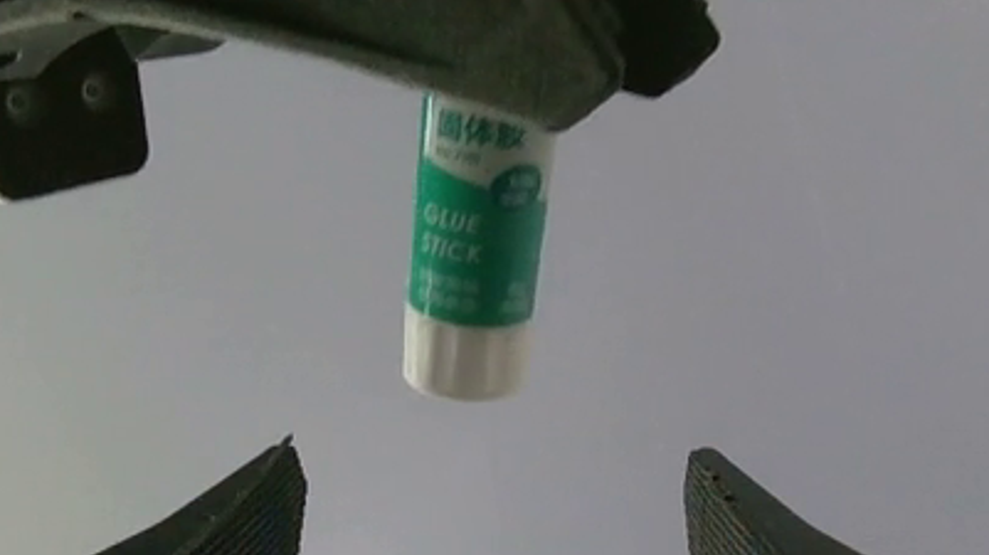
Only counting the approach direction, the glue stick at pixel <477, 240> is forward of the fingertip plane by 1.8 centimeters.
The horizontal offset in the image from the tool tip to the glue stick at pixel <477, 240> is 0.2 centimeters to the left.
